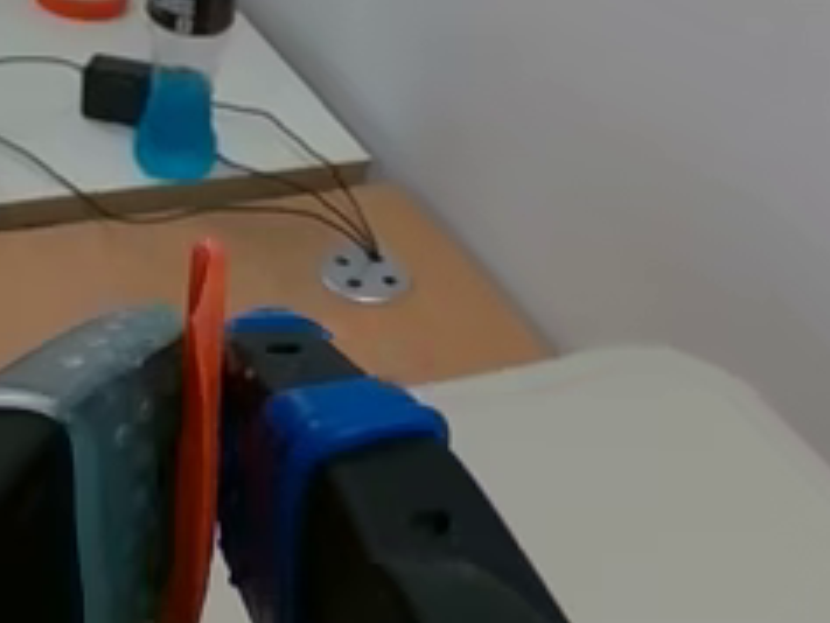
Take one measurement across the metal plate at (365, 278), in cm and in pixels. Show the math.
Actual span ~ 7.0 cm
Opposite edges: (323, 276), (411, 276)
Span in pixels = 411 - 323 = 88 px
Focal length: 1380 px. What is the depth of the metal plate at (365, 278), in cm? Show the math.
Depth = focal length * actual span / span in pixels = 1380 * 7.0 / 88 = 109.8 cm
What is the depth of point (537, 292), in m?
1.050
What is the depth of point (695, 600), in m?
0.571
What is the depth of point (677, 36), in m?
0.866
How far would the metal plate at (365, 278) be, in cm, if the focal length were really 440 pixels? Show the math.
Depth = focal length * actual span / span in pixels = 440 * 7.0 / 88 = 35.0 cm
